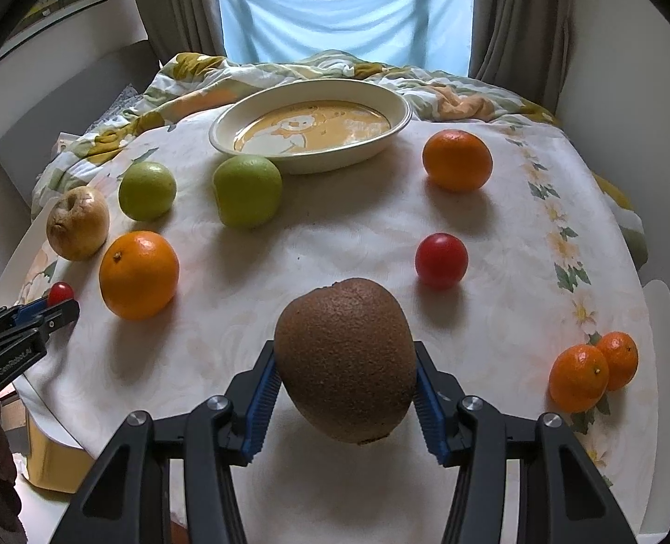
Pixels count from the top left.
the empty cream bowl at <402, 112> camera range = 24.0 cm.
farther target (point <217, 383>, the rumpled flowered quilt at <194, 80>) = The rumpled flowered quilt at <194, 80>.
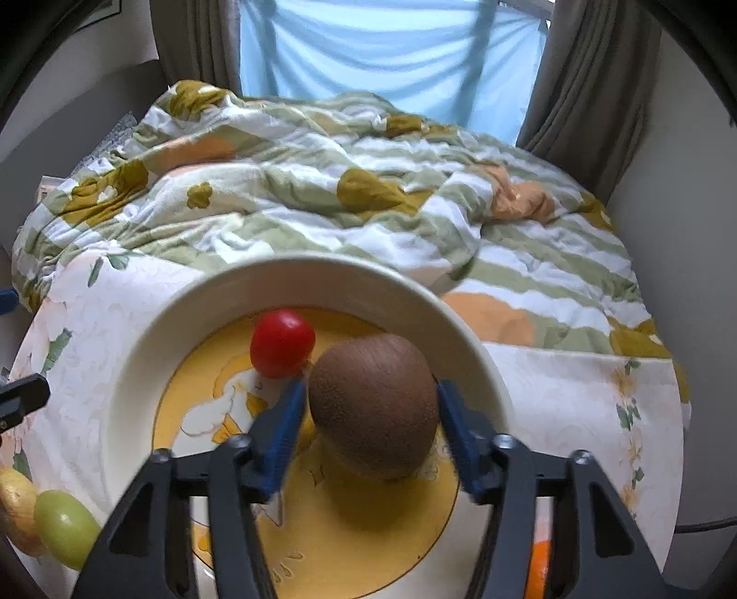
the brown kiwi at <375, 405> camera range = 9.6 cm.
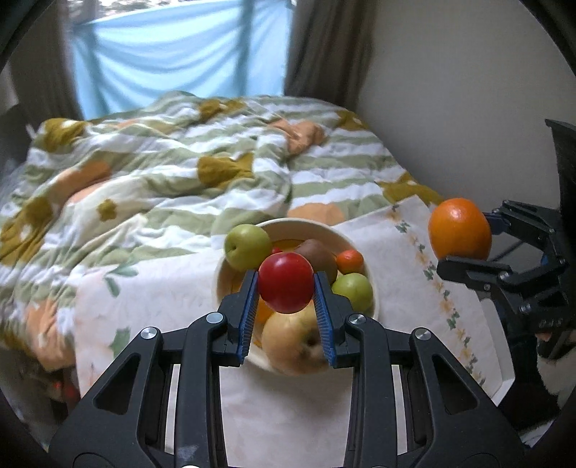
the floral cloth at <151, 288> camera range = 24.5 cm.
